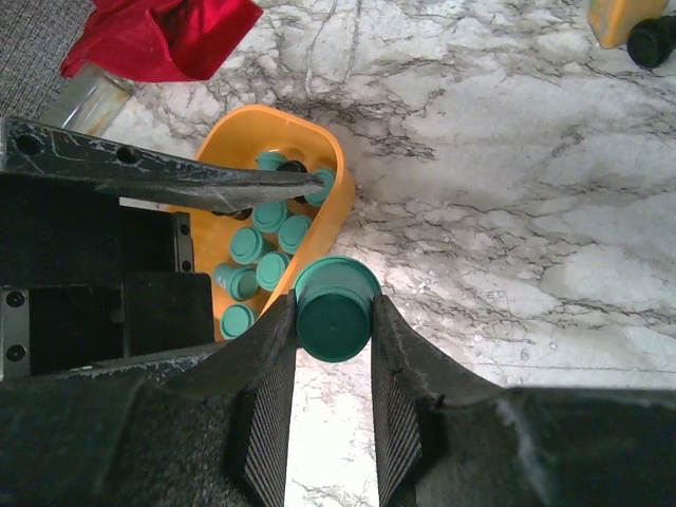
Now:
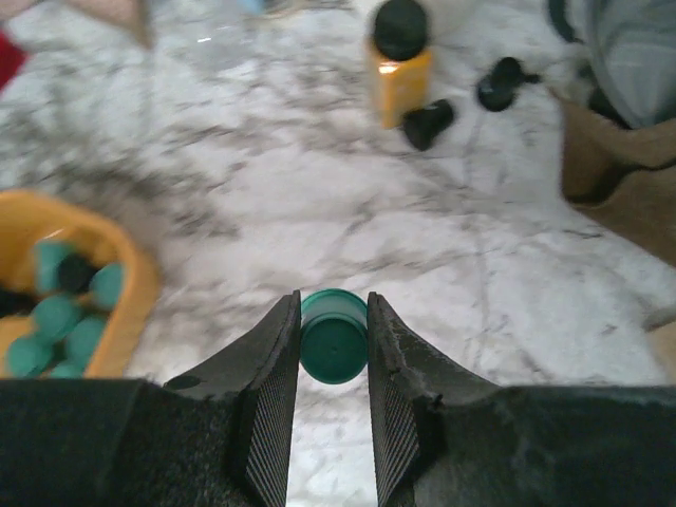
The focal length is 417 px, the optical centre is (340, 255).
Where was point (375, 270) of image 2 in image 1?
[581, 194]
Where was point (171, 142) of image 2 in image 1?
[376, 73]
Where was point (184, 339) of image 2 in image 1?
[373, 247]
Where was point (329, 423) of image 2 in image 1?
[514, 342]
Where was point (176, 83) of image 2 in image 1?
[384, 22]
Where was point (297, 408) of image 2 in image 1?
[481, 324]
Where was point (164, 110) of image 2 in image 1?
[371, 46]
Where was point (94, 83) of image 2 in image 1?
[311, 29]
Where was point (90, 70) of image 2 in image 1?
[309, 18]
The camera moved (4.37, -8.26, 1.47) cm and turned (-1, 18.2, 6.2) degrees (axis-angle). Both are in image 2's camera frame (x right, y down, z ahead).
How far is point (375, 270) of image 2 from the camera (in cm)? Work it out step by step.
Match in image 1: (581, 194)
Lens distortion: small
With the camera's turn undone = (581, 194) rotated by (1, -18.2, -6.2) degrees = (421, 178)
Parallax in y = 178 - 270 = -92 px
Pixels from centre = 178 - 255 = -77 px
Depth = (focal length * move down - pixels from centre * move ahead) / parallax = (417 * (-8.26) - (-77) * 1.47) / (-92) = (-3444.42 - (-113.19)) / (-92) = -3331.23 / (-92) = 36.2 cm
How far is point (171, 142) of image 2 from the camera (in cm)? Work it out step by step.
Match in image 1: (376, 73)
Lens distortion: small
With the camera's turn undone = (376, 73) rotated by (1, -18.2, -6.2) degrees = (220, 63)
Parallax in y = 63 - 142 = -79 px
Pixels from centre = 63 - 255 = -192 px
Depth = (focal length * move down - pixels from centre * move ahead) / parallax = (417 * (-8.26) - (-192) * 1.47) / (-79) = (-3444.42 - (-282.24)) / (-79) = -3162.18 / (-79) = 40.0 cm
